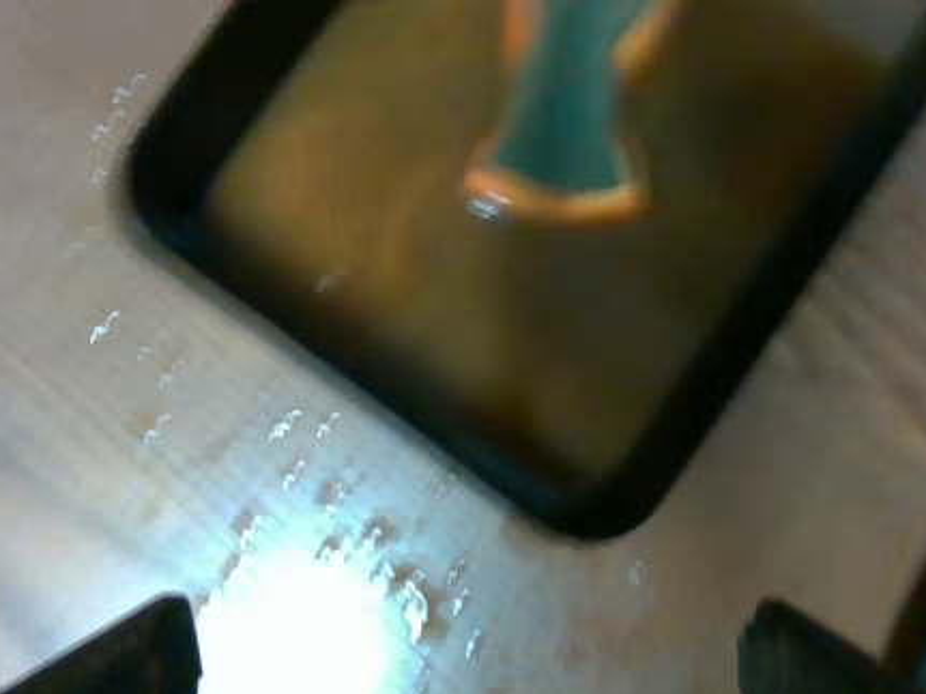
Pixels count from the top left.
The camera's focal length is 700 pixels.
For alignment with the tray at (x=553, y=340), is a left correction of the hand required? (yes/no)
no
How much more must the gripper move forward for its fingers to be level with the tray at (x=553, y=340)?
0.150 m
